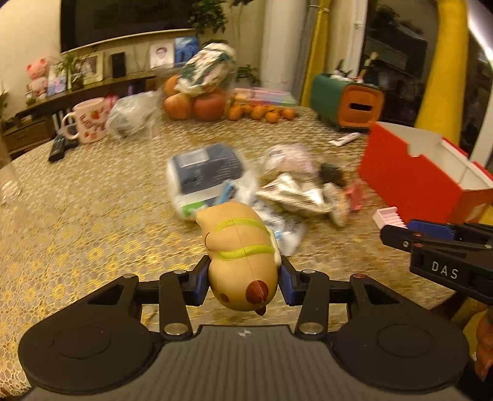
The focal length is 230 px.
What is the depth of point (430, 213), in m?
0.248
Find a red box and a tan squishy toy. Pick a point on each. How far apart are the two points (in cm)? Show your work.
Red box: at (421, 174), depth ≈ 25.9 cm
Tan squishy toy: at (242, 248), depth ≈ 12.1 cm
Gap across the image ≈ 26.6 cm
Depth gap = 25.9 - 12.1 = 13.8 cm
Total distance = √(gap across the image² + depth gap²) = √(26.6² + 13.8²) = 30.0 cm
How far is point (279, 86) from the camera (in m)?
1.635
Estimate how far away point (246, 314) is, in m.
0.196
